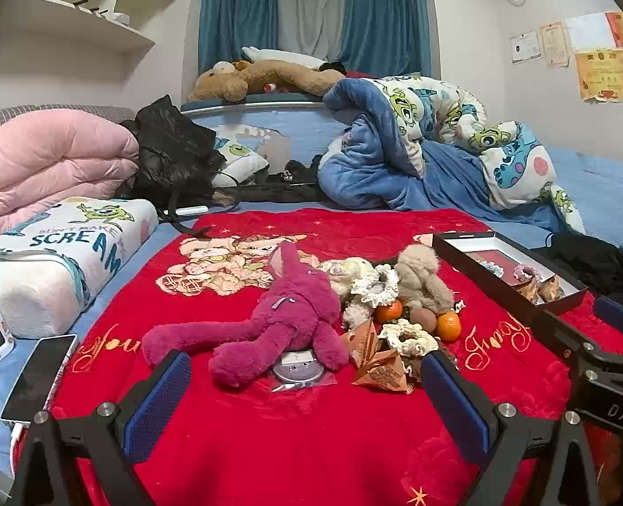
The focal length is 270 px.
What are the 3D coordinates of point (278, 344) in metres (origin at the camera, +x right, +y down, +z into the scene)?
(-0.032, 0.087, 0.250)

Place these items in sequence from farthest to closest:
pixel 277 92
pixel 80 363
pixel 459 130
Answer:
pixel 277 92 > pixel 459 130 > pixel 80 363

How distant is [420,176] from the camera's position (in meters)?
0.989

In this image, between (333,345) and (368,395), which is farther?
(333,345)

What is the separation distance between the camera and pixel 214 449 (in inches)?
6.27

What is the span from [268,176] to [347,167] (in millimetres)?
430

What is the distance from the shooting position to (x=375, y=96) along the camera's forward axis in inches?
33.81

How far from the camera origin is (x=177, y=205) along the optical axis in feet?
2.949

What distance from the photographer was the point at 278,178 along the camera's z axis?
119.7cm

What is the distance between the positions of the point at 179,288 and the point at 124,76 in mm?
1704

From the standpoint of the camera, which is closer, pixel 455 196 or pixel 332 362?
pixel 332 362

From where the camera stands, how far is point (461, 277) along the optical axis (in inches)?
17.61

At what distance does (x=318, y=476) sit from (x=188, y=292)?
31.9cm

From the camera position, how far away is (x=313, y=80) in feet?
3.807

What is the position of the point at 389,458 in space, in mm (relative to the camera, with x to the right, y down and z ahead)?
(62, 156, 159)

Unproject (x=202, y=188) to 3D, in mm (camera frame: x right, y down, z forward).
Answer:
(-415, -251, 970)

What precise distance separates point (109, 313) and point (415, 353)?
0.386 metres

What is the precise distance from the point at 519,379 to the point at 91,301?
617 millimetres

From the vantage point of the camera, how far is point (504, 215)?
91.8cm

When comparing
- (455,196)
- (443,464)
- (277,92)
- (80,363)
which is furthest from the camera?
(277,92)

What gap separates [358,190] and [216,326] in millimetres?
785

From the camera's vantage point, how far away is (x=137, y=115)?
3.094 feet

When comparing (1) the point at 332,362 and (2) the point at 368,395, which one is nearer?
(2) the point at 368,395
